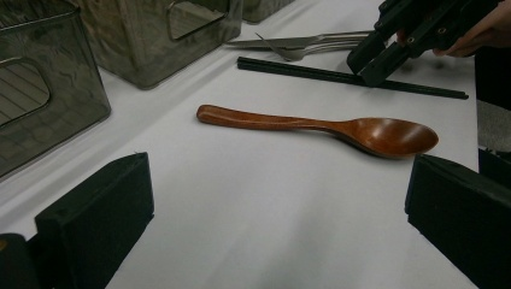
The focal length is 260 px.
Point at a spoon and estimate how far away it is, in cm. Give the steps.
Pixel: (313, 127)
Opposite edges: (197, 117), (437, 143)
Apparent size = sqrt((437 - 197)**2 + (143 - 117)**2) = 241 px
Real size ~ 18.4 cm
Depth = focal length * real size / apparent size = 260 * 18.4 / 241 = 19.9 cm
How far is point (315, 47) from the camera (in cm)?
31.1
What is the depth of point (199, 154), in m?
0.188
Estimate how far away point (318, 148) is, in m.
0.204
